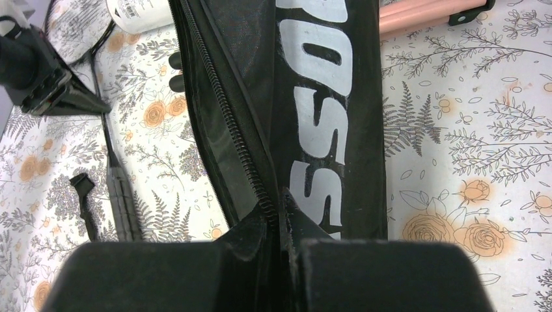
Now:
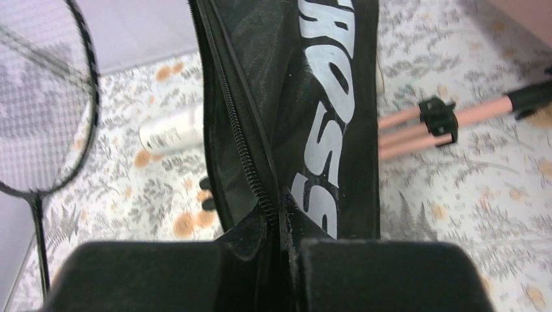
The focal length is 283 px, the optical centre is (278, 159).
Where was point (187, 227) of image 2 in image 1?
[157, 115]
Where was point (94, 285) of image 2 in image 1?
on the gripper
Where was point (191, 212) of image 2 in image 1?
[163, 100]
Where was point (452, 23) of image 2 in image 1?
out of view
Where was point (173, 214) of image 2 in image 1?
[144, 102]
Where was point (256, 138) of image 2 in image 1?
moved
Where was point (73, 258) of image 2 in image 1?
on the gripper
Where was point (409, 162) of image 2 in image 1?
[421, 48]
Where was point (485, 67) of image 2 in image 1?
out of view
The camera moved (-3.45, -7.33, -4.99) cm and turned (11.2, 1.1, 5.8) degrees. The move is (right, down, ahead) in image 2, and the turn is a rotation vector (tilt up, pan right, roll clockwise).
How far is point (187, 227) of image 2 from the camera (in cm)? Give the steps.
Same point in image 1: (157, 115)
Lens distortion: small
Without the rotation = (157, 115) rotated by (-11.2, -1.1, -5.8) degrees = (150, 183)
Disparity in y = 183 - 227 = -44 px
Pixels from centre = 183 - 159 = 24 px
Depth = (focal length × move down - pixels from centre × move ahead) / disparity = (283 × (-7.33) - 24 × (-4.99)) / (-44) = (-2074.39 - (-119.76)) / (-44) = -1954.63 / (-44) = 44.4 cm
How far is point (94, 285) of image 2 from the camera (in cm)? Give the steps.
Same point in image 1: it moves with the camera, so can't triangulate
Depth ≈ 3.1 cm
